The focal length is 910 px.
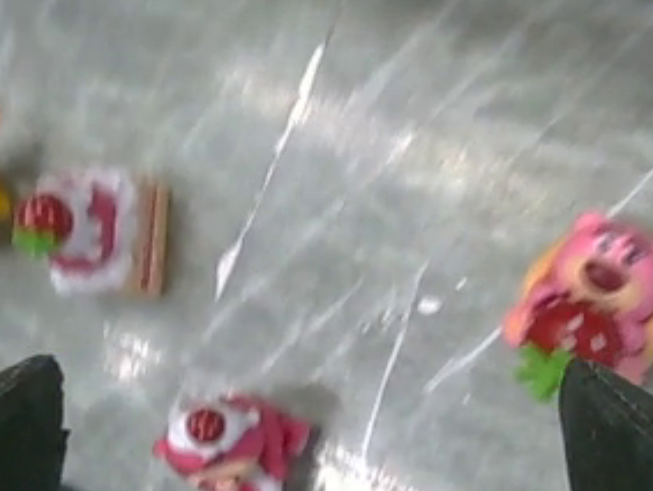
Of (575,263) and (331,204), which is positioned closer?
(575,263)

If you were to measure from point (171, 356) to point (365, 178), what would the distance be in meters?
0.111

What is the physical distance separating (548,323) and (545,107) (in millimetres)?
98

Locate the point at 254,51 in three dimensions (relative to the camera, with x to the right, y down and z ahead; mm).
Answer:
(-30, -82, 389)

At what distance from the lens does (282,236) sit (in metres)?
0.374

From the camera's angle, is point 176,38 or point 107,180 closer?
point 107,180

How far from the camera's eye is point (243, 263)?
0.378m

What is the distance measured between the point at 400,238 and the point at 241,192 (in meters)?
0.072

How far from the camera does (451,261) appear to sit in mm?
348

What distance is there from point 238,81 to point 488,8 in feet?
0.356

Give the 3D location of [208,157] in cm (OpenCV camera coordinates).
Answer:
(-5.0, -3.7, 39.0)

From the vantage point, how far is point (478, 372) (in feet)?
1.113

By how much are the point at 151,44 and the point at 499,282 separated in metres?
0.188

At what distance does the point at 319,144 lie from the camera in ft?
1.226

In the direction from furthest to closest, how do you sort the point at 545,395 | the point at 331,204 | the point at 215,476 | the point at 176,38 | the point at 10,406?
the point at 176,38, the point at 331,204, the point at 215,476, the point at 545,395, the point at 10,406

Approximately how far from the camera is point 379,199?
362 millimetres

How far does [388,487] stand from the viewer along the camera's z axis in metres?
0.345

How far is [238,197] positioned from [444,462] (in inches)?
5.40

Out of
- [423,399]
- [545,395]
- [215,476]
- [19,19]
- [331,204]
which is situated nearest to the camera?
[545,395]

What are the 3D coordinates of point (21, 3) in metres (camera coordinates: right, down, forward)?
(-0.145, -0.115, 0.435)

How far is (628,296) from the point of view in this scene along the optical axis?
291 millimetres

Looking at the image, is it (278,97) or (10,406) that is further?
(278,97)

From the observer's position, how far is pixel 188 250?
388mm
